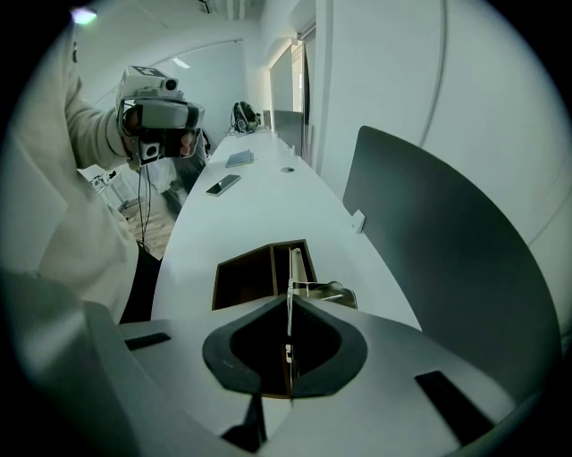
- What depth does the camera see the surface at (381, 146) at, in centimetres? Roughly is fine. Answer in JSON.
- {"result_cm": 21}
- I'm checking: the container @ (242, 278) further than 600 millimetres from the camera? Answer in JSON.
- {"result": false}
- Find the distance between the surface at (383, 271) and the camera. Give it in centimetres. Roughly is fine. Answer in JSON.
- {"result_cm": 28}
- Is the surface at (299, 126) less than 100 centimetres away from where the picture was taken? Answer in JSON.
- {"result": true}
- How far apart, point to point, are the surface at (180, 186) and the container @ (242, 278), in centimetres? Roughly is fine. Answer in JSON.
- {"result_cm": 85}
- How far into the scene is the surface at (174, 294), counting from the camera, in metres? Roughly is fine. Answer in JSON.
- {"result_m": 0.25}
